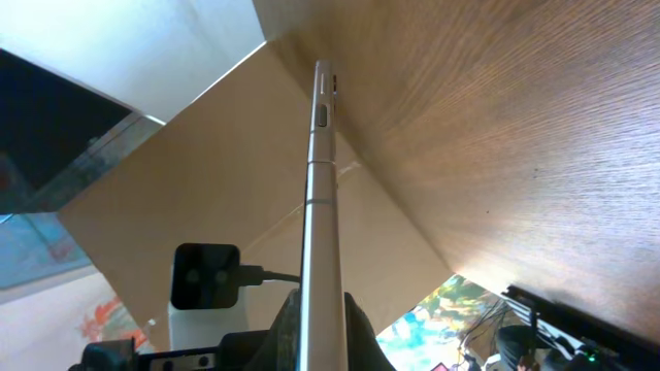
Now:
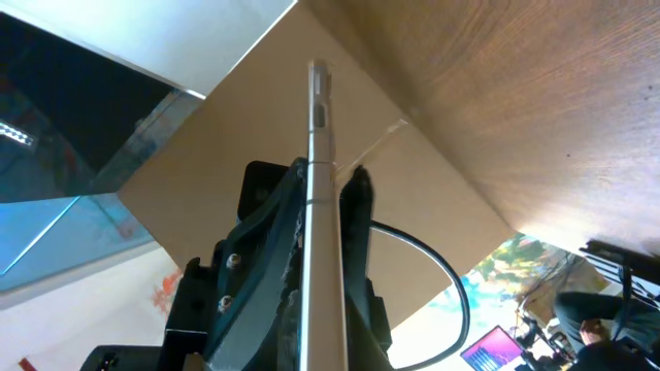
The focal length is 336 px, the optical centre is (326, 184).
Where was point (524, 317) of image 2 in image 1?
[465, 355]
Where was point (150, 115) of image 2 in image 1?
[105, 135]
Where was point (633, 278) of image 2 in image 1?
[539, 321]
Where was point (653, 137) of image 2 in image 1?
[542, 207]
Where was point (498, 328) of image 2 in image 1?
[441, 365]
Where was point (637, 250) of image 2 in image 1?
[544, 297]
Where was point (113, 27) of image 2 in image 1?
[77, 52]
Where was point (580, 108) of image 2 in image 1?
[492, 176]
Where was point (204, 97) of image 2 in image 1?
[164, 123]
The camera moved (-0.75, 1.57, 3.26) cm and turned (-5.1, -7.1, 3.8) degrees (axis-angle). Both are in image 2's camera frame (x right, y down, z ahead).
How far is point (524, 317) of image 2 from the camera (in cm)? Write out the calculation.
Same point in image 1: (465, 355)
Lens distortion: small
Corrected for the turn = (465, 355) rotated by (5.1, 7.1, -3.8) degrees = (520, 317)
Parallax in x = 520 - 524 = -4 px, too small to triangulate
Depth ≈ 224.3 cm
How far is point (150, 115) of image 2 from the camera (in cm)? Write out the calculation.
Same point in image 1: (105, 135)
Lens distortion: small
Corrected for the turn = (105, 135) rotated by (5.1, 7.1, -3.8) degrees = (154, 121)
Parallax in y = 121 - 115 = 6 px, too small to triangulate
Depth ≈ 103.3 cm
